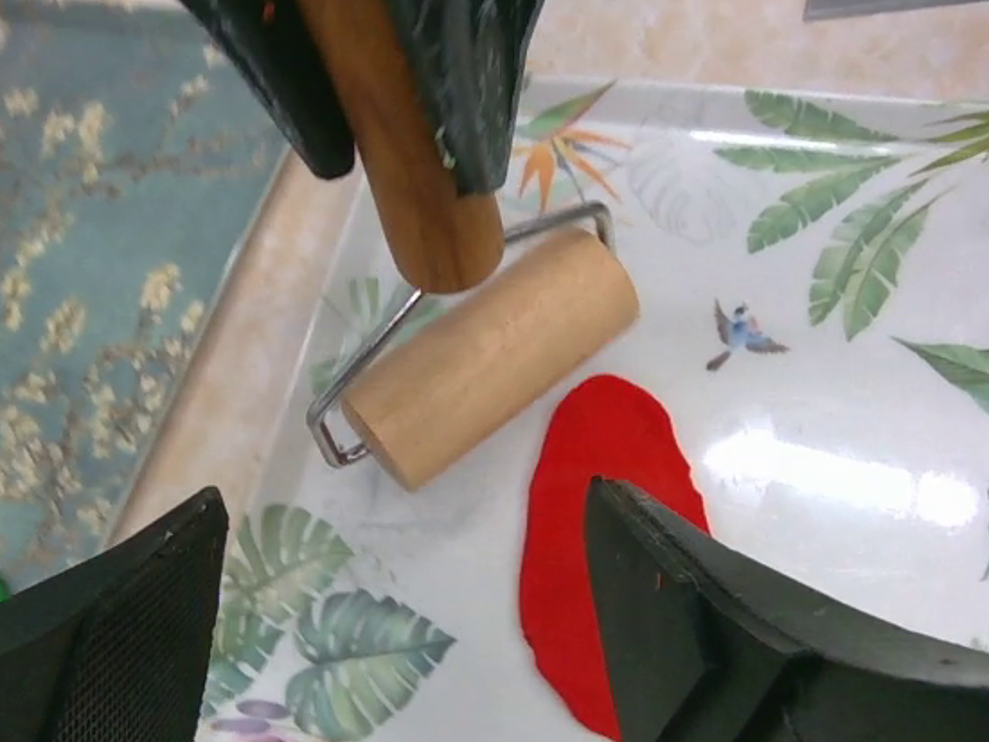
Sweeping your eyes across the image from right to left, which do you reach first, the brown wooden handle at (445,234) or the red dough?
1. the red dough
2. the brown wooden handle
1
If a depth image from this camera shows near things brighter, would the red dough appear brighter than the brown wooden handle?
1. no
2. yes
1
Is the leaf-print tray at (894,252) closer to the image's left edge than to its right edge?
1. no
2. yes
1
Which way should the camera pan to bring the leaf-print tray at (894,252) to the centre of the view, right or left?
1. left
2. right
2
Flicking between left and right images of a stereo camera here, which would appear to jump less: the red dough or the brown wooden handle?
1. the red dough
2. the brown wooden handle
1
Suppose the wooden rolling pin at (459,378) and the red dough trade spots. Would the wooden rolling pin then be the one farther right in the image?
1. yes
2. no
1
